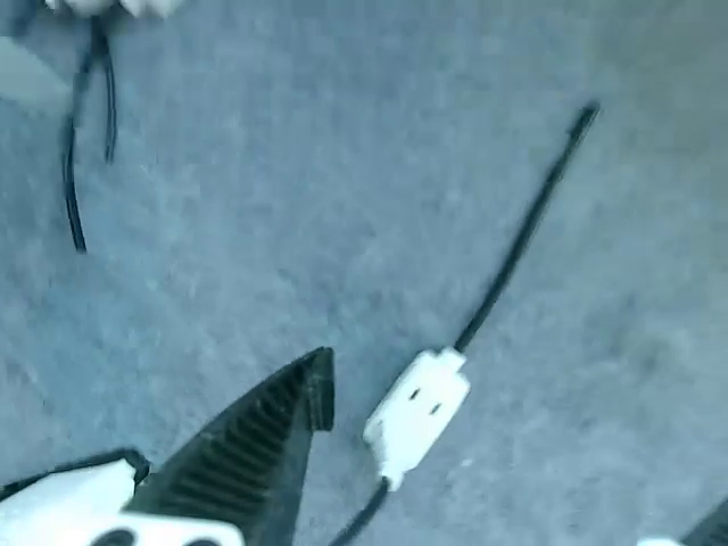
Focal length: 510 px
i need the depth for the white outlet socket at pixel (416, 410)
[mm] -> Roughly 235 mm.
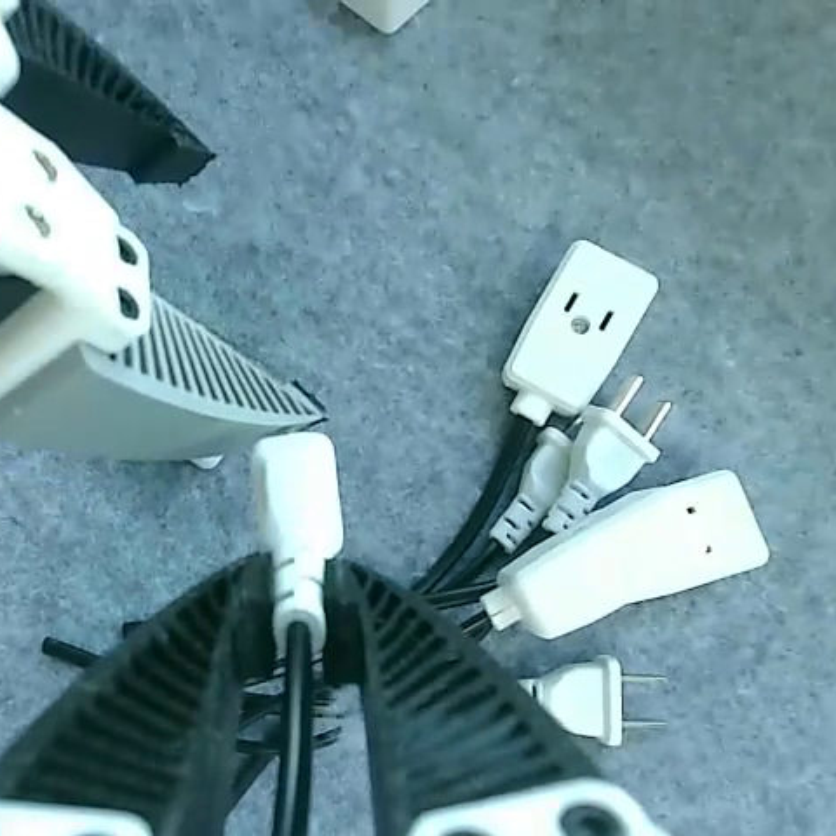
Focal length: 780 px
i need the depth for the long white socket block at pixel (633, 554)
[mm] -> Roughly 195 mm.
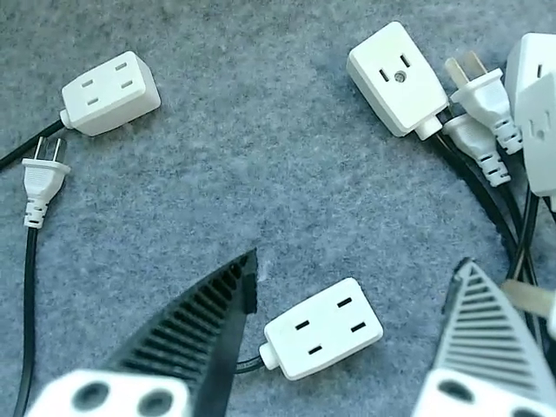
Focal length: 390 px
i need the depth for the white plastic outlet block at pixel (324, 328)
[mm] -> Roughly 172 mm.
